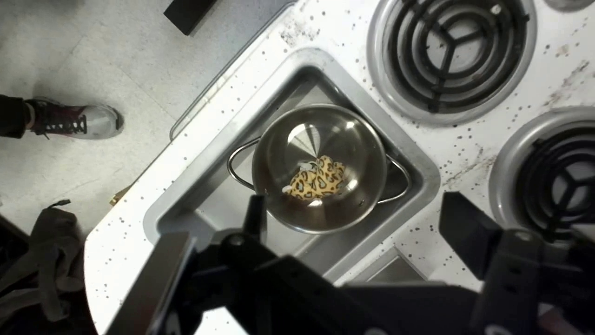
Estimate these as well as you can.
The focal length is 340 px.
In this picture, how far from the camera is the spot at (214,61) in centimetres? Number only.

83.1

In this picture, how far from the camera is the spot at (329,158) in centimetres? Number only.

33.5

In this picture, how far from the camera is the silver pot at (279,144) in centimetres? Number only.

33.2

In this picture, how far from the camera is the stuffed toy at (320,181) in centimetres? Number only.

33.9

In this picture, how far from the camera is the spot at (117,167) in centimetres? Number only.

91.1

